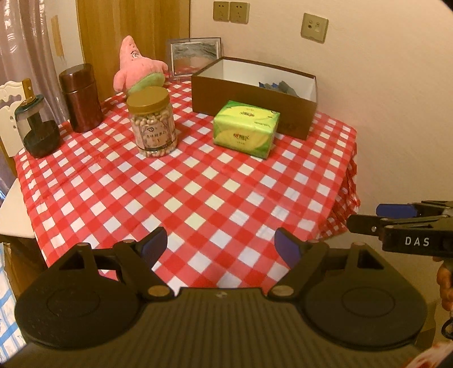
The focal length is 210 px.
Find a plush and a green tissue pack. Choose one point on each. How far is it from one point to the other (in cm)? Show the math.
Plush: pixel (139, 72), depth: about 59.3 cm
Green tissue pack: pixel (244, 128), depth: about 43.6 cm
Gap in the image plane: about 40.0 cm
Depth gap = 59.3 - 43.6 = 15.7 cm
Distance = sqrt(gap in the image plane^2 + depth gap^2) = sqrt(40.0^2 + 15.7^2) = 43.0 cm
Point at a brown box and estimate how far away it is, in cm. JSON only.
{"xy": [211, 95], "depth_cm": 55.0}
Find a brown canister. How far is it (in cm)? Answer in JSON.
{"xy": [78, 81], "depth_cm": 44.1}
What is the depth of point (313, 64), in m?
0.588
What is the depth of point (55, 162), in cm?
44.2
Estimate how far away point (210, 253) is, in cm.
32.0
